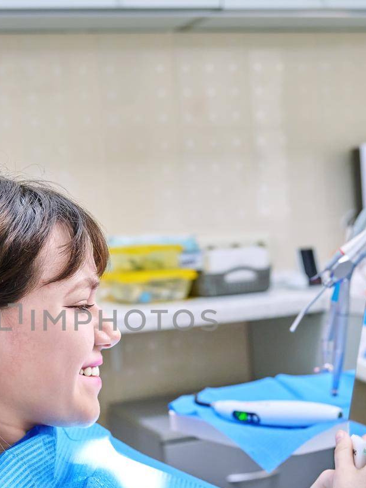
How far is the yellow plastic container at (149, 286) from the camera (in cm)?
254.1
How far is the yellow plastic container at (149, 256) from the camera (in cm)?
253.7
